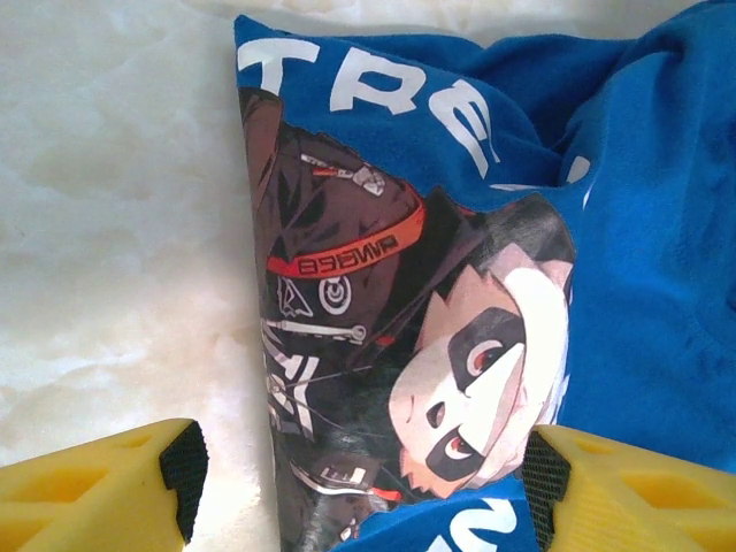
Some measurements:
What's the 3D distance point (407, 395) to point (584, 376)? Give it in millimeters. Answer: 104
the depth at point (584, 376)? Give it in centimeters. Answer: 19.1
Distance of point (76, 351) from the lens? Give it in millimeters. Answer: 141
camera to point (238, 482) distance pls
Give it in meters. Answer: 0.163
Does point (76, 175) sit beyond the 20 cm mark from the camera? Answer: nope
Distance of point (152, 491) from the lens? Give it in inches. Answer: 2.9
